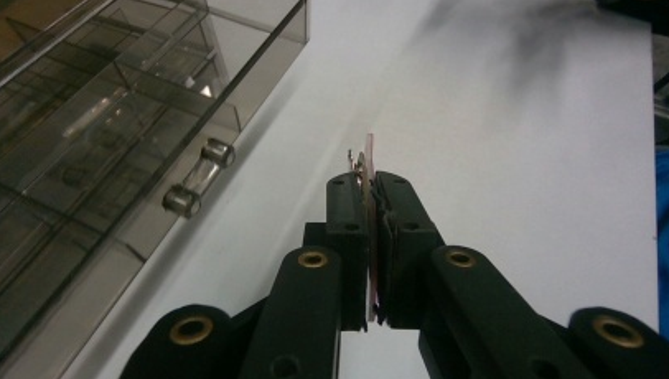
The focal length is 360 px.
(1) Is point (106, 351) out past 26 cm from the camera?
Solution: No
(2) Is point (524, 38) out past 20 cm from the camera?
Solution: Yes
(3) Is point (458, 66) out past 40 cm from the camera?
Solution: No
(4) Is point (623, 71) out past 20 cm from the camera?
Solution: Yes
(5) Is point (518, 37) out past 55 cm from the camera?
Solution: No
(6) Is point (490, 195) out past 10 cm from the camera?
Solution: Yes
